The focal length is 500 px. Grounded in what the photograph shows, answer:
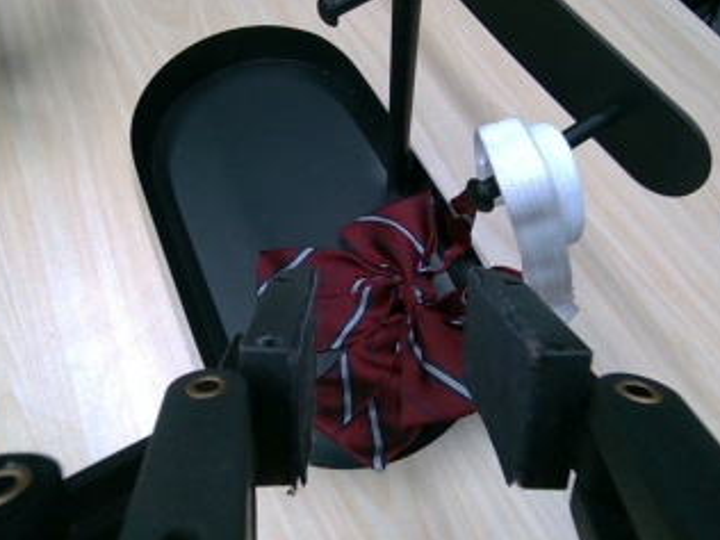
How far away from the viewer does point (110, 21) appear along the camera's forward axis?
0.390m

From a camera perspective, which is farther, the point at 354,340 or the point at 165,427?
the point at 354,340

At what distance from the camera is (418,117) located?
34.6cm

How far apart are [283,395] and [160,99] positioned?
323mm

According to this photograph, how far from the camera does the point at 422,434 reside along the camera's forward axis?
0.238 m

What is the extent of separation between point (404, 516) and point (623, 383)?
208mm

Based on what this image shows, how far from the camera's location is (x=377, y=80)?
1.172 feet

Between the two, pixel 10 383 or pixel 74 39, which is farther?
pixel 74 39

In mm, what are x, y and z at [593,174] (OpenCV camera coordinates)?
(152, -62, 326)

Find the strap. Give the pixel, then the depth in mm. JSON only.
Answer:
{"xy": [532, 185], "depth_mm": 109}

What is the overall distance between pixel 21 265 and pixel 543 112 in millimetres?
360

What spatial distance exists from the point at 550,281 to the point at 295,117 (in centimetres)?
27.2

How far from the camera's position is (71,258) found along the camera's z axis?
306mm

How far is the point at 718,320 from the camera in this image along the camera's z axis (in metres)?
0.287

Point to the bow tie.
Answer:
(386, 292)

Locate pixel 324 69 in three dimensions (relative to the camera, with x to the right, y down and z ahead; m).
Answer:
(-0.026, -0.144, 0.354)

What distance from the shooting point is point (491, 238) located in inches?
12.13

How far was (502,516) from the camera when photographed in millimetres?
247

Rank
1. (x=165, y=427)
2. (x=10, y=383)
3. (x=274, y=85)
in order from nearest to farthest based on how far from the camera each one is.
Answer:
1. (x=165, y=427)
2. (x=10, y=383)
3. (x=274, y=85)
